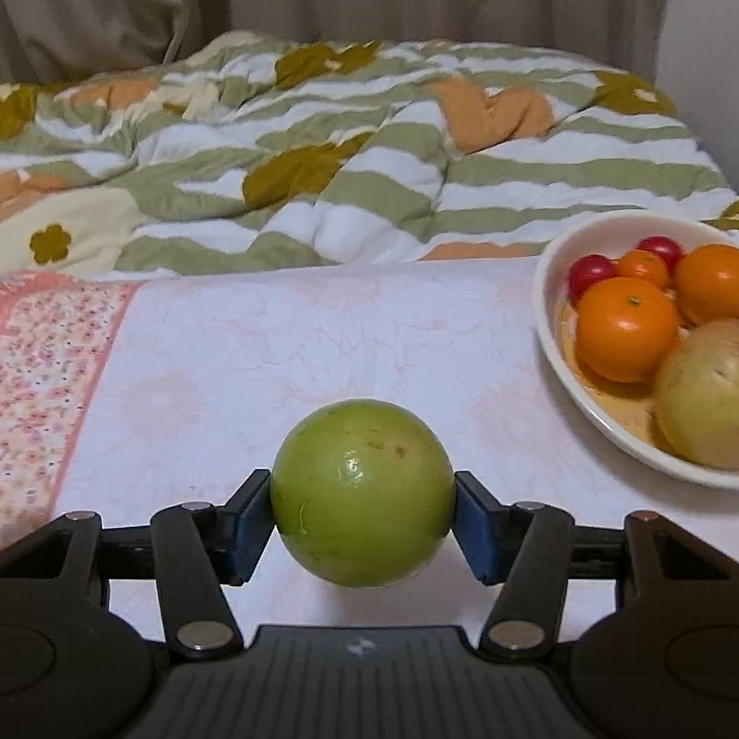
[request] depth from camera for the green apple at (360, 478)
(Unit: meters) Round it. Number only.
[reply] 0.11
[request] Let me know whether the green apple at (360, 478) exceeds 0.03m in width. Write 1 for yes and 0 for no.
[reply] 1
